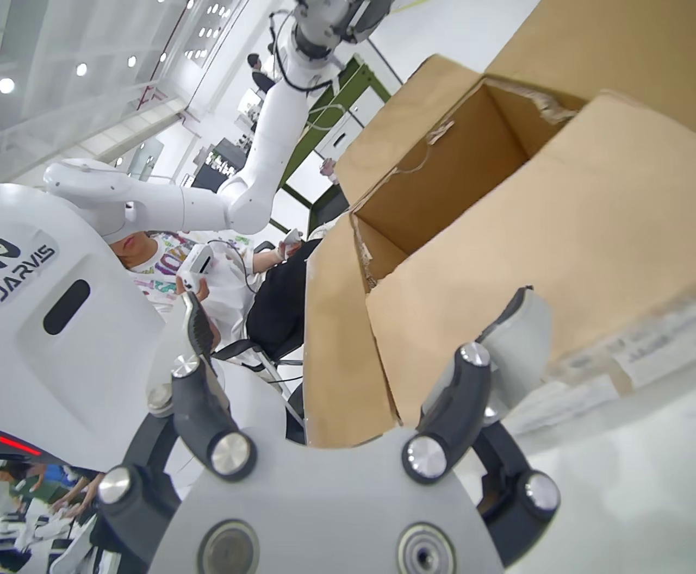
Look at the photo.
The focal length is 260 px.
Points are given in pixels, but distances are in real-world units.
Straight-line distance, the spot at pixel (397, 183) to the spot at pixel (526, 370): 33.6 cm.
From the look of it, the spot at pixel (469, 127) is 32.2 cm from the camera.
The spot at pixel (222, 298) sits 87.5 cm from the camera.
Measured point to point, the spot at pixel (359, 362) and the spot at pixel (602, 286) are 17.8 cm apart.
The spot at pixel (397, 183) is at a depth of 36.8 cm.
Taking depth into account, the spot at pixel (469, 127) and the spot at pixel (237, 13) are 680.2 cm apart.
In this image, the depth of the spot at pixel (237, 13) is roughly 462.1 cm.
